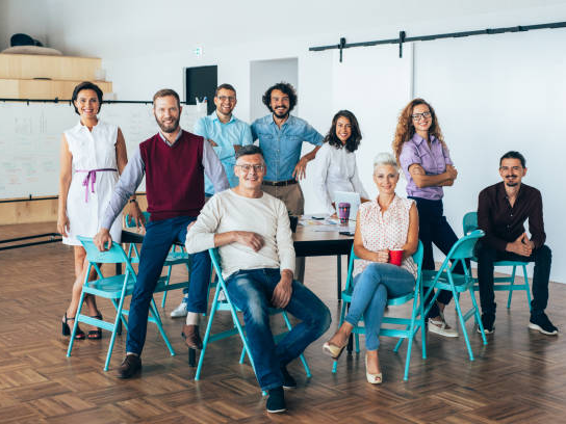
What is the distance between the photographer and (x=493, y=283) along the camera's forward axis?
5661 mm

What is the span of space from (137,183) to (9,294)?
2766 millimetres

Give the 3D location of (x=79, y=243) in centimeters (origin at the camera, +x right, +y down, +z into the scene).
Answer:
(-138, 22, 512)

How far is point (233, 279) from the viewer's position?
4.16 m

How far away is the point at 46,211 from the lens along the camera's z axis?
38.4ft

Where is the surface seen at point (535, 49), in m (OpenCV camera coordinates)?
(2.41, -1.56, 7.18)

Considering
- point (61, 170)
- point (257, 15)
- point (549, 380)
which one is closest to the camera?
point (549, 380)

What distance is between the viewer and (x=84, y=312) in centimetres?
555

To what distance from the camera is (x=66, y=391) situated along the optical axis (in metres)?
4.13

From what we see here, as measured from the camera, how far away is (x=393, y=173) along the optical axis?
460 cm

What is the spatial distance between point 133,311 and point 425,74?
4.95 metres

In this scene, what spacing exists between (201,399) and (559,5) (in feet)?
16.6

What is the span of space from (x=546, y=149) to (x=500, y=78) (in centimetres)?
86

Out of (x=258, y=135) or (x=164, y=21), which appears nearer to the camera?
(x=258, y=135)

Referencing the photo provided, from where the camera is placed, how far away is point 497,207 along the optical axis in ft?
18.1

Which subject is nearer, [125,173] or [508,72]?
[125,173]

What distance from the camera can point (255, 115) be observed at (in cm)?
1090

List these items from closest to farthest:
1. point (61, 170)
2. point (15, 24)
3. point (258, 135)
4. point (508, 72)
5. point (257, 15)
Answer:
point (61, 170) < point (258, 135) < point (508, 72) < point (257, 15) < point (15, 24)

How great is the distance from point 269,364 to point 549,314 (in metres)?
3.05

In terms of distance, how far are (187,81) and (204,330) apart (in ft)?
24.0

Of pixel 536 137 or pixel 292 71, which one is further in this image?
pixel 292 71

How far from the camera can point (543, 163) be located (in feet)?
23.7

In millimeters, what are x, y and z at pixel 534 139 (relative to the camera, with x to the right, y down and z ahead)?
(2436, -701, 7274)
